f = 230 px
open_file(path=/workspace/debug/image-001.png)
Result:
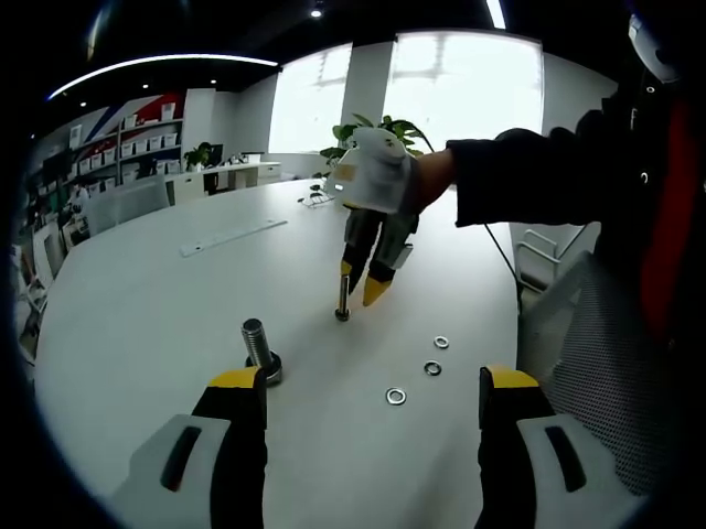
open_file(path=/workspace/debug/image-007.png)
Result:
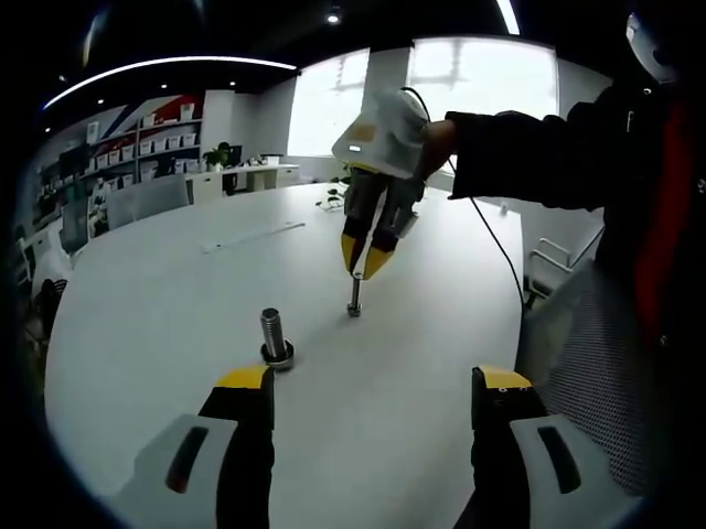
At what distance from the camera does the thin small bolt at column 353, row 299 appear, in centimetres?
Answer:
30 centimeters
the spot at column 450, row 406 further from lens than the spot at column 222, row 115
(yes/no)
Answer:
no
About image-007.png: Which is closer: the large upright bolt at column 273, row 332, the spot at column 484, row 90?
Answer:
the large upright bolt at column 273, row 332
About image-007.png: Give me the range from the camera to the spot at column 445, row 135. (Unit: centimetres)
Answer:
21 centimeters
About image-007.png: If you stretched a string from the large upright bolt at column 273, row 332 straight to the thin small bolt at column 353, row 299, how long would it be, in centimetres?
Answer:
13 centimeters
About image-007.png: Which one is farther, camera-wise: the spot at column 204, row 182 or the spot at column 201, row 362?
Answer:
the spot at column 204, row 182
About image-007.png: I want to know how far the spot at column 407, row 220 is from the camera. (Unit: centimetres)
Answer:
23 centimeters
